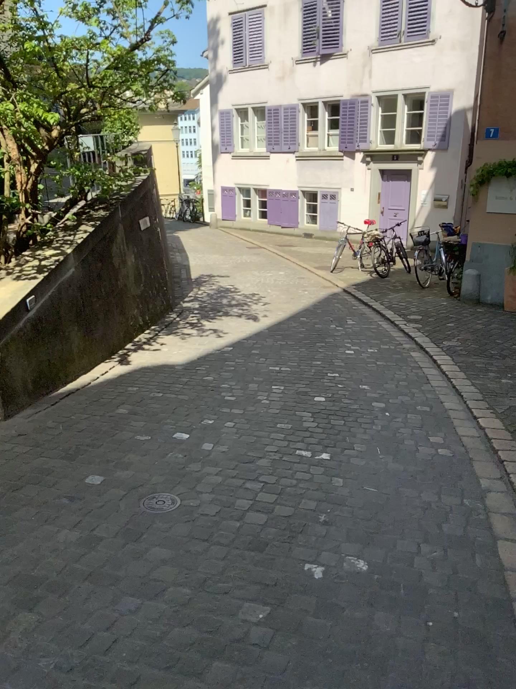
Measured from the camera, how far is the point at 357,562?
231 centimetres

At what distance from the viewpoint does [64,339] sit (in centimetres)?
448

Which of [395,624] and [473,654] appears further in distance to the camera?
[395,624]

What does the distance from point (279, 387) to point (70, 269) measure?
193cm

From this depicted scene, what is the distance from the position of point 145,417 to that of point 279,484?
1251 mm

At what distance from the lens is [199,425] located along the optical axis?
12.3ft

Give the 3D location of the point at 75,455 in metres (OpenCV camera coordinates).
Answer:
(-1.03, 0.63, 3.20)

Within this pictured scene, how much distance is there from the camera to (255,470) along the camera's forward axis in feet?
10.2

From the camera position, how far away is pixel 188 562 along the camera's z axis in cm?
226

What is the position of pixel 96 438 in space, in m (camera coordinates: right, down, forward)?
(-0.98, 0.58, 3.44)

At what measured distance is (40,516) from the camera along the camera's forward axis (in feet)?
8.36

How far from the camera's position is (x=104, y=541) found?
7.81ft

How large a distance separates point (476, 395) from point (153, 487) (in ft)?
9.43

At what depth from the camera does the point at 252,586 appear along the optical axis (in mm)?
2133

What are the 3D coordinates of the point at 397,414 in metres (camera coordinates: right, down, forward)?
(1.00, 0.52, 4.13)

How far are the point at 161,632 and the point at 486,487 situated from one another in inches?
76.1

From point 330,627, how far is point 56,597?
0.97 meters

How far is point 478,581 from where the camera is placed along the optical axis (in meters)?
2.22

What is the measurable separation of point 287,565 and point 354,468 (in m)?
1.05
